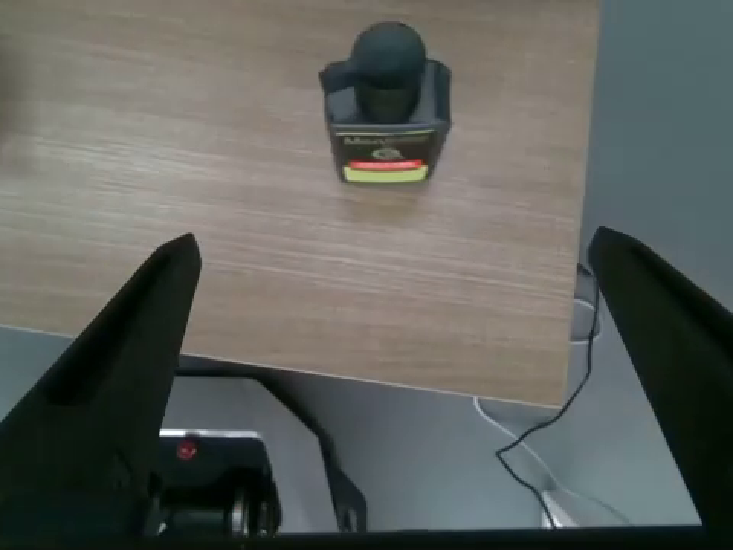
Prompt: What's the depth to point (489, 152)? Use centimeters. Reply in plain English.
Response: 33.1 cm or so.

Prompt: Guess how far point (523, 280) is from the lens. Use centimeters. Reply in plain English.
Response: Point (523, 280) sits about 32.2 cm away.

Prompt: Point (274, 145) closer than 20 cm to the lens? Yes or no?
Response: no

